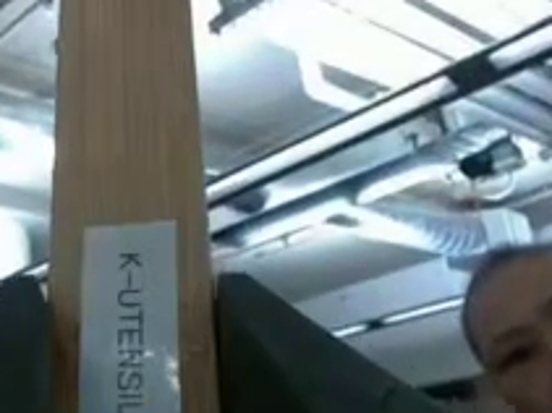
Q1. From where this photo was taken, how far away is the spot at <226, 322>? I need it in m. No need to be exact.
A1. ~0.10 m

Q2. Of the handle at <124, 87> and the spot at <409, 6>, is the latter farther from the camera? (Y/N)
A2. Y

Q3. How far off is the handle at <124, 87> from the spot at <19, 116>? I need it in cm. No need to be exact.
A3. ~351 cm

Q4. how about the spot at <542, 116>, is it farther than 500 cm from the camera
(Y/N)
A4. N

